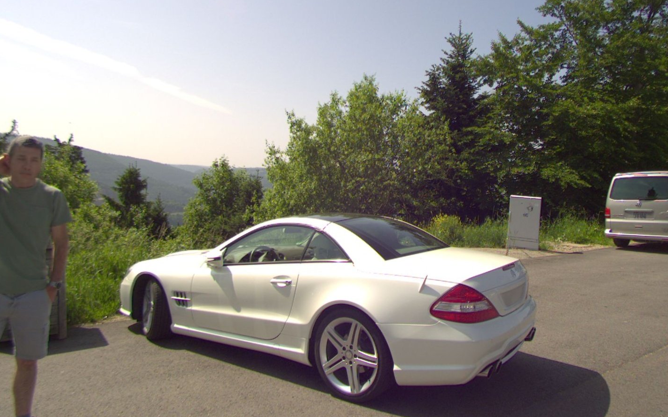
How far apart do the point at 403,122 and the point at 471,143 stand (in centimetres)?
351

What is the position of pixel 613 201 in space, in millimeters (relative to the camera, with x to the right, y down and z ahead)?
(7278, -187, 11961)

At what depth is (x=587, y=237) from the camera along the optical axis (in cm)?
1337

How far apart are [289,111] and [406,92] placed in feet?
15.7

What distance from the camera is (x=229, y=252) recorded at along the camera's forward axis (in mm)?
4416

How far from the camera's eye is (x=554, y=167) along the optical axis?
51.0 feet

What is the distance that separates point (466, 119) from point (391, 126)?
434 centimetres

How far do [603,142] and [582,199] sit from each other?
3.89 m

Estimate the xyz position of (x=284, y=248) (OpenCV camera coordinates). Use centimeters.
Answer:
(-54, 41, 510)

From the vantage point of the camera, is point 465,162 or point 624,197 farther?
point 465,162

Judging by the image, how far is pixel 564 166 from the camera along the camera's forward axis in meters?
15.7

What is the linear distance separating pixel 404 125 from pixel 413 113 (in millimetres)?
2199

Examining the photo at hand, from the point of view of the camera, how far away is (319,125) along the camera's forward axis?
17.6 meters

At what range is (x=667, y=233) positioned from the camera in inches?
428

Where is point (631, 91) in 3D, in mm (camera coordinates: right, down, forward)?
(10539, -3987, 16130)

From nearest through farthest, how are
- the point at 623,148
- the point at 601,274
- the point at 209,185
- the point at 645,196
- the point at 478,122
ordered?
the point at 601,274, the point at 645,196, the point at 623,148, the point at 478,122, the point at 209,185

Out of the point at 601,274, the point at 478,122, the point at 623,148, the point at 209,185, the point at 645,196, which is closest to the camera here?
the point at 601,274

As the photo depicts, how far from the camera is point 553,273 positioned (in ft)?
27.8

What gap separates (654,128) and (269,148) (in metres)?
14.2

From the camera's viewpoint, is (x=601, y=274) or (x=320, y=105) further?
(x=320, y=105)

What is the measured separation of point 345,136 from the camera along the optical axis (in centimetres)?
1759

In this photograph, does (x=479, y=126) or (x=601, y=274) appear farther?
(x=479, y=126)

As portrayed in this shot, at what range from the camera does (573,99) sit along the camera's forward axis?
14246mm
